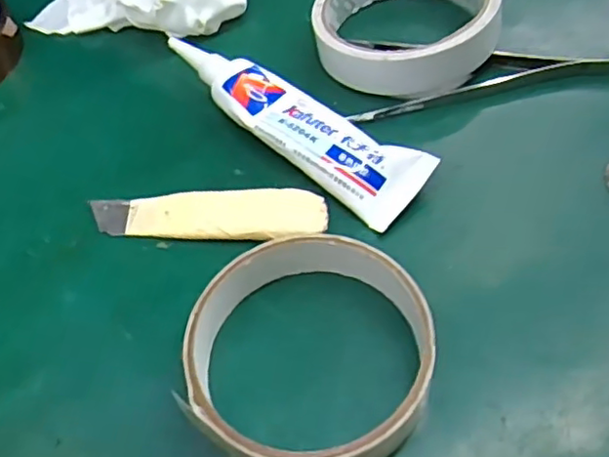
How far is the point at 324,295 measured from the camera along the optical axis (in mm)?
246

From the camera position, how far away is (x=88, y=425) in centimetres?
22.6

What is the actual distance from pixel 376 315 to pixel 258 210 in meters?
0.07

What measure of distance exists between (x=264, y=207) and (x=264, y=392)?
7.7cm

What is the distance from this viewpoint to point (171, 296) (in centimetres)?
25.4

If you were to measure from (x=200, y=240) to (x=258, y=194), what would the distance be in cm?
3.1

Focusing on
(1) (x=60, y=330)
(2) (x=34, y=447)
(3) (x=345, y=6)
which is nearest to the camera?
(2) (x=34, y=447)

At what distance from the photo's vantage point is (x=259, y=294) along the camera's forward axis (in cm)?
24.8

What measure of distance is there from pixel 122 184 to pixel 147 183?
1.2 cm

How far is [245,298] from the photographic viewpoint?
24.8 centimetres

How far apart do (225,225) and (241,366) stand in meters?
0.06

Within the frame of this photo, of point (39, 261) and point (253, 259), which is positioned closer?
point (253, 259)

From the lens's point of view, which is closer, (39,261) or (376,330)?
(376,330)

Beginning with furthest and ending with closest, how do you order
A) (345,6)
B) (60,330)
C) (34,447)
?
(345,6) > (60,330) > (34,447)

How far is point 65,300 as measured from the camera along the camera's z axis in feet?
0.84

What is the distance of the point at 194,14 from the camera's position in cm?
33.3

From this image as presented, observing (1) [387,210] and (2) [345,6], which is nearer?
(1) [387,210]

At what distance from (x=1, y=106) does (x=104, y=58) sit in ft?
0.20

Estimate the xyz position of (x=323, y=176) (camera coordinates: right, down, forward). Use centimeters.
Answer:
(0.8, -2.2, 26.9)

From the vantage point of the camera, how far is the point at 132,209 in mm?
277

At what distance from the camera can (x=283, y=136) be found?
0.910ft

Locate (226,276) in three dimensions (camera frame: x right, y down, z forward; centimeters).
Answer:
(-2.8, 1.7, 23.2)

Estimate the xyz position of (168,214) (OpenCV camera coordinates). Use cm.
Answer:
(-5.8, -0.6, 27.2)
